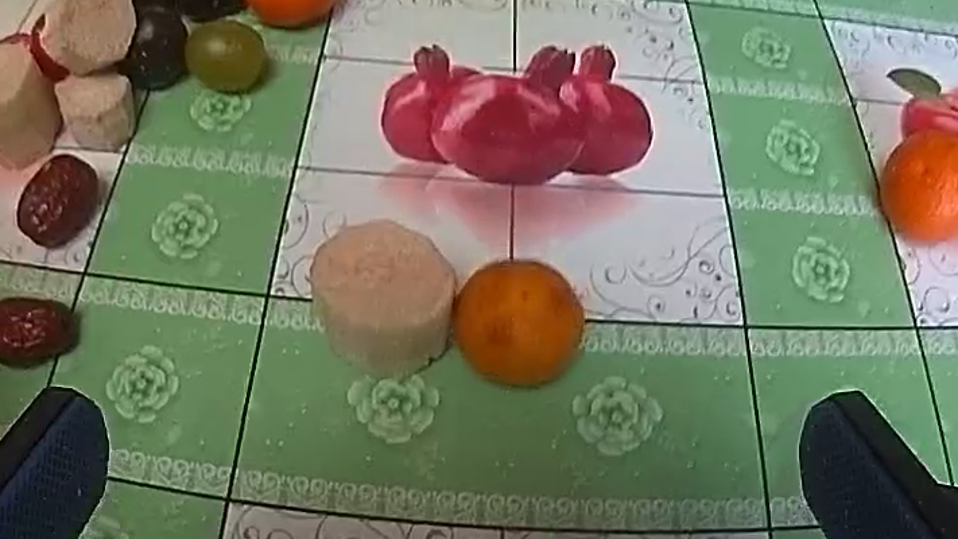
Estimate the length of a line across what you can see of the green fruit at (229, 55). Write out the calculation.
Physical size ≈ 2.9 cm
Edge pixels: (183, 55), (270, 55)
Size in the image = 270 − 183 = 87 px
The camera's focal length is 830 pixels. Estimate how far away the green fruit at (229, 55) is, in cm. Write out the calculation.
Distance from the camera = focal length × physical size / size in the image = 830 × 2.9 / 87 = 27.7 cm
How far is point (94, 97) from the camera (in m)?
0.25
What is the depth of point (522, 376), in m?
0.20
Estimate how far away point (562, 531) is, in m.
0.18
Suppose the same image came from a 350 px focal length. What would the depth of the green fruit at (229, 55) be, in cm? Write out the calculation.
Distance from the camera = focal length × physical size / size in the image = 350 × 2.9 / 87 = 11.7 cm
